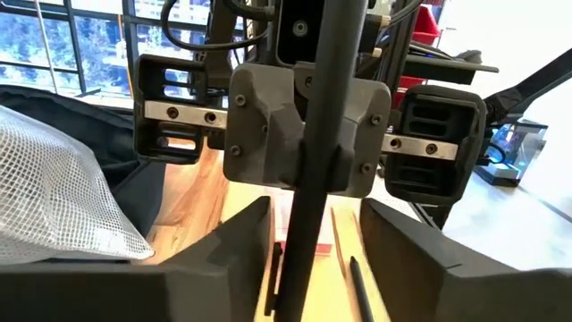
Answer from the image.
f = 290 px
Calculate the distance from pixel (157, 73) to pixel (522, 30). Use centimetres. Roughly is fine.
316 centimetres
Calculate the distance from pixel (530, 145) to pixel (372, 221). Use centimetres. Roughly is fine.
318 centimetres
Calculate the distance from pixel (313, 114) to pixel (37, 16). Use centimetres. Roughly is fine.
412 centimetres
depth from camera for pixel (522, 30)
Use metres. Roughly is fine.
2.36 metres
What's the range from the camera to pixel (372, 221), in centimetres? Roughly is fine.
9 centimetres
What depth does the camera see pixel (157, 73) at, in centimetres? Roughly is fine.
16 centimetres
